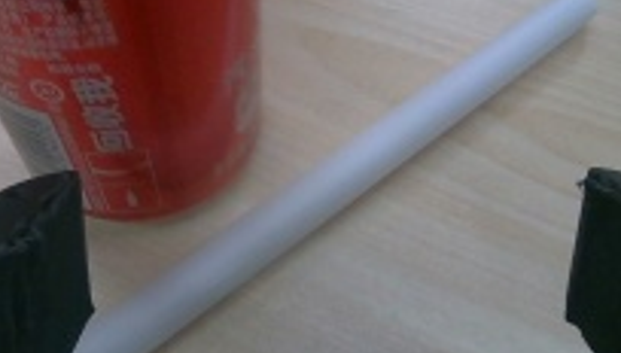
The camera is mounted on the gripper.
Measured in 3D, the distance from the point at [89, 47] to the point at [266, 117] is 73 millimetres.
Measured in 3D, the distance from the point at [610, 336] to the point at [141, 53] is 76 millimetres.
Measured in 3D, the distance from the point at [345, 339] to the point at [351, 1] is 95 millimetres.
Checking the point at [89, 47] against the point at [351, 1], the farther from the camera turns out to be the point at [351, 1].
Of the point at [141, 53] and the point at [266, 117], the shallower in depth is the point at [141, 53].
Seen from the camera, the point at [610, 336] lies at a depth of 89 millimetres.
